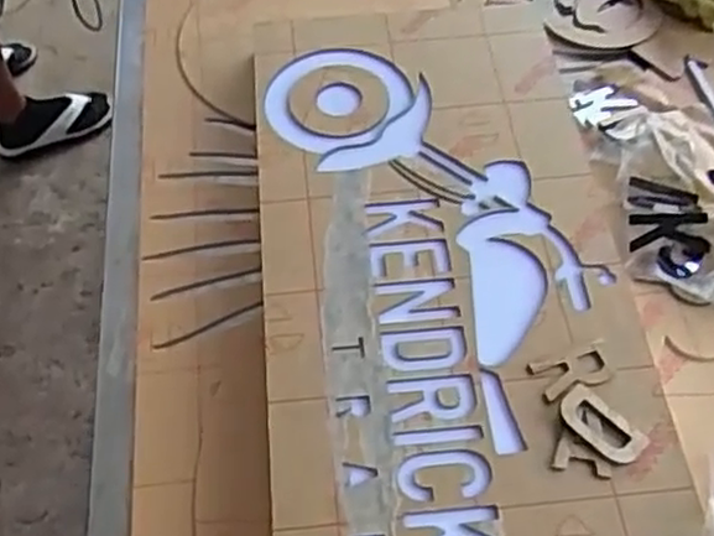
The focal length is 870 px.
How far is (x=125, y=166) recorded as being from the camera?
0.875m

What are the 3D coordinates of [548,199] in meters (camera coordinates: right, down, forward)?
(0.171, -0.061, 0.776)

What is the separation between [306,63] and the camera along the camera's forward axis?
0.896 metres

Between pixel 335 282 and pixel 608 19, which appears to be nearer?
pixel 335 282

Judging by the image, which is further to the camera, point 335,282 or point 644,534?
point 335,282

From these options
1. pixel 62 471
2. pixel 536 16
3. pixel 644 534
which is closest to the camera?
pixel 644 534

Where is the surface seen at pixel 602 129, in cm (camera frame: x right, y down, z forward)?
(25.0, -14.1, 88.9)

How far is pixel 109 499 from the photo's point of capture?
0.677 meters

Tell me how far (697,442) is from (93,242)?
4.397ft

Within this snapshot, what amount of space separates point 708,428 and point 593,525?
0.156 meters

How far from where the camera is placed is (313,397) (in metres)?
0.671

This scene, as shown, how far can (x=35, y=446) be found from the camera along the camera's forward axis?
4.913 feet

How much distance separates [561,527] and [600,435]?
0.257 feet

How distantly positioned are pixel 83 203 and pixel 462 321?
4.204 ft

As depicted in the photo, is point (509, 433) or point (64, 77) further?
point (64, 77)

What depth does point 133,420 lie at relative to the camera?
2.351 ft

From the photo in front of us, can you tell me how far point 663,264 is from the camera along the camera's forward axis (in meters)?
0.783

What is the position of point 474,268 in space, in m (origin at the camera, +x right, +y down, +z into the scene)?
(0.101, 0.000, 0.745)

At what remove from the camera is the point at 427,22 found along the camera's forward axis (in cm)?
93.7

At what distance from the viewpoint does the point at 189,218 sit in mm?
830

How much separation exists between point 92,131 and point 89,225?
24.2cm

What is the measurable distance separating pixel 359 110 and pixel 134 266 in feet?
0.852

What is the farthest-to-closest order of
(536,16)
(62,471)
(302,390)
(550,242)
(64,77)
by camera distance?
(64,77) > (62,471) > (536,16) > (550,242) > (302,390)
